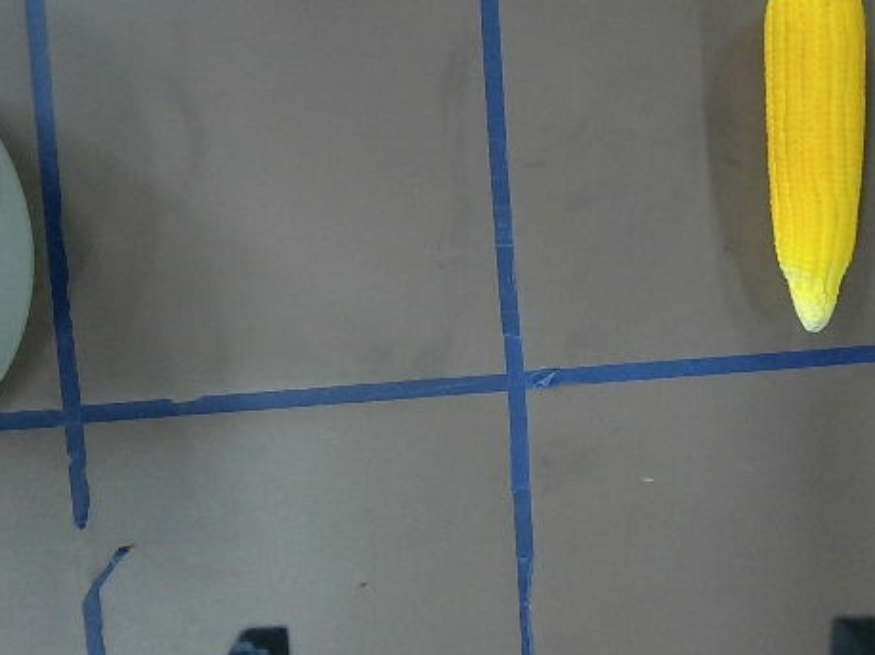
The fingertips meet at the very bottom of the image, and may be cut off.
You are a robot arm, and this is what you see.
the corn at (814,16) alignment move from the gripper's centerline ... right 14.8 cm, up 18.2 cm
the corn at (814,16) distance from lens ... 44.4 cm
